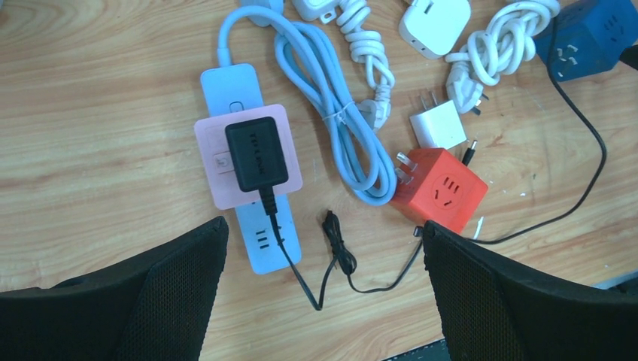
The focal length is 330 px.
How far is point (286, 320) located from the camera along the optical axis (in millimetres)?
313

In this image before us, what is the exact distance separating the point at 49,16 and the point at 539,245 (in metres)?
0.527

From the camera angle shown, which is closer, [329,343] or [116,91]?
[116,91]

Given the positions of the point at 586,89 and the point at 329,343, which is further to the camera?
the point at 586,89

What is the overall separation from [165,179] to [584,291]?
0.285 meters

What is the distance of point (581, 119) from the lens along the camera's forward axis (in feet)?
1.254

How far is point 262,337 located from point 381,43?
0.962 ft

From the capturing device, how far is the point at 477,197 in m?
0.285

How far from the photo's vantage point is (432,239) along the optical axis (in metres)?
0.134

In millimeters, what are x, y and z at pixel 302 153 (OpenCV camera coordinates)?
(-21, -28, 305)

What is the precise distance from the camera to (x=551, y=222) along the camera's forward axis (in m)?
0.383

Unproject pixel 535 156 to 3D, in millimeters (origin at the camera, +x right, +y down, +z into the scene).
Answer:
(242, -32, 370)

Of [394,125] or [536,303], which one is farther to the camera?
[394,125]

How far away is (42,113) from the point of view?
0.252 meters

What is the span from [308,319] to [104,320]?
0.898 ft

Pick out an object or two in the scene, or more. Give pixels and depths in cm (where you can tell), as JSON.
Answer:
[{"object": "pink adapter", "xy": [286, 189]}, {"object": "red cube", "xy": [440, 189], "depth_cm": 27.5}, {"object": "pale blue strip", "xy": [229, 86], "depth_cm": 25.8}, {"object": "black plug", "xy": [256, 153], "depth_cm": 16.5}]

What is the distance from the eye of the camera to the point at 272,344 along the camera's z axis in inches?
12.27

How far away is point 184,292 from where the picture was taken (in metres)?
0.104
